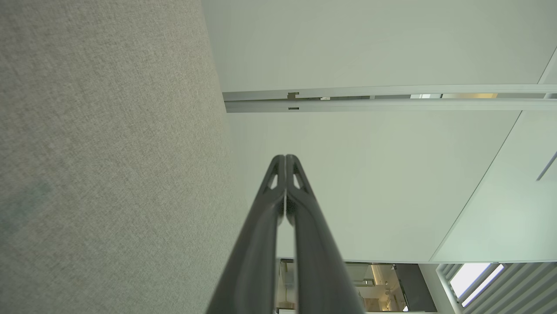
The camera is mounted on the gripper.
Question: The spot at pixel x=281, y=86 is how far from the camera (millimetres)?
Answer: Maybe 656 mm.

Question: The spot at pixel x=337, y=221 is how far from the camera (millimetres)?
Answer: Maybe 986 mm.

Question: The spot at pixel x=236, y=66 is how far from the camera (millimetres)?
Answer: Maybe 630 mm.

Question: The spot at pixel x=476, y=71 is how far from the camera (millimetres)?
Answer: Maybe 616 mm.

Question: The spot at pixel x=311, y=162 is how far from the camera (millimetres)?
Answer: Maybe 812 mm.

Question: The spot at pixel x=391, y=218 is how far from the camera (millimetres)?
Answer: Maybe 949 mm.

